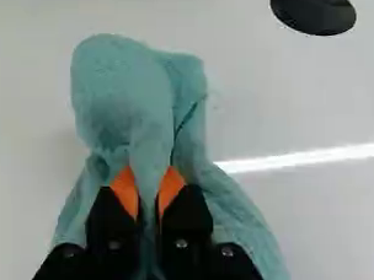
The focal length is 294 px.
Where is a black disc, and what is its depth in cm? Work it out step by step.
Pixel: (312, 9)
Edges: (271, 9), (354, 9)
Apparent size = 354 − 271 = 83 px
Physical size ≈ 9.2 cm
Distance = focal length × physical size / apparent size = 294 × 9.2 / 83 = 32.6 cm
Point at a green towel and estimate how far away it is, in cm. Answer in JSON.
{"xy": [140, 86], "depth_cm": 15.8}
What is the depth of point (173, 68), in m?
0.18
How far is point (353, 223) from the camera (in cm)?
19.8
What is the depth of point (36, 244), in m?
0.19
